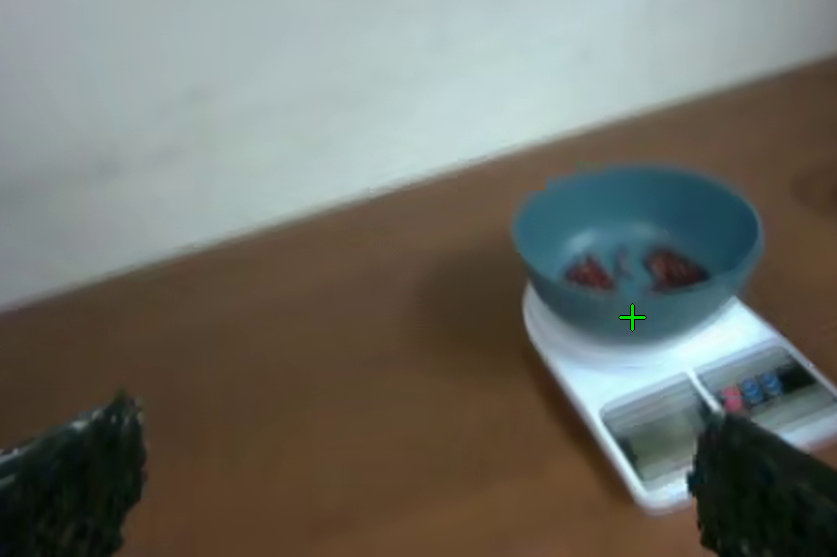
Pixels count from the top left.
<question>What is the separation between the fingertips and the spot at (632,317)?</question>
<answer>roughly 12.1 inches</answer>
